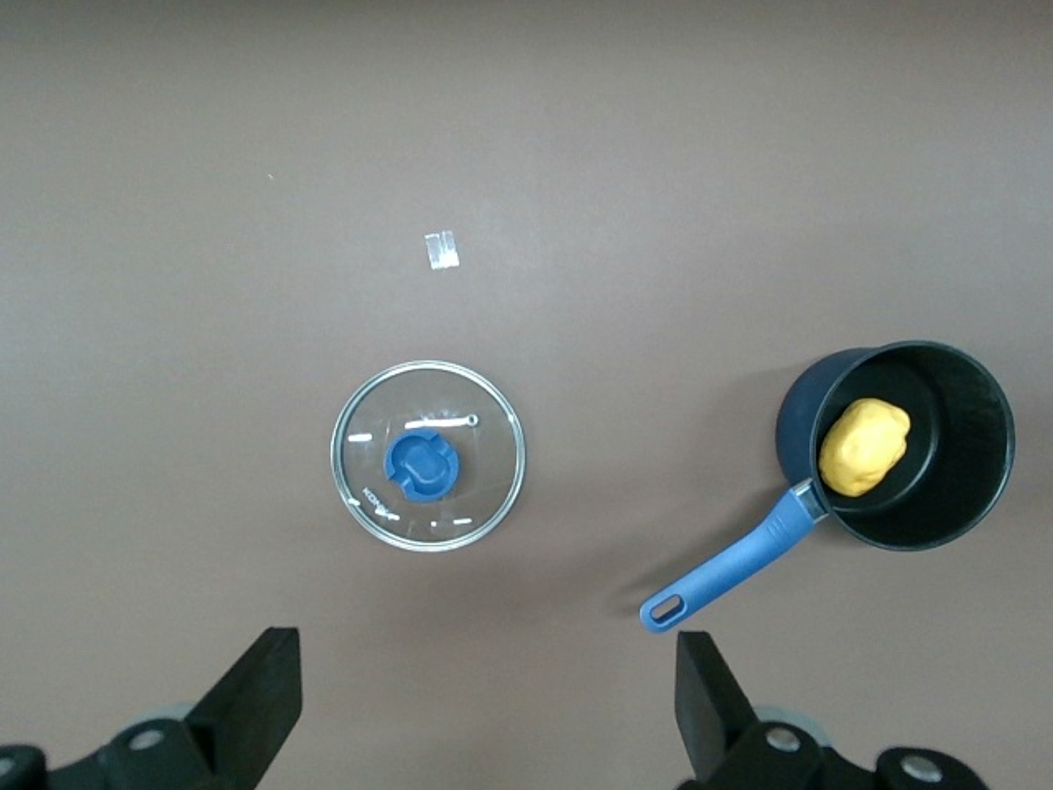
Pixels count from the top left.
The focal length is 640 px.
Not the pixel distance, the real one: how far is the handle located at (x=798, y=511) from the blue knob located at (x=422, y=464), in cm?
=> 30.5 cm
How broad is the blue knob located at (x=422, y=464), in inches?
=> 2.3 in
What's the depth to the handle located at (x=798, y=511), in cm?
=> 50.7 cm
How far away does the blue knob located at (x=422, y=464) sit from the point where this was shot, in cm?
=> 52.2 cm
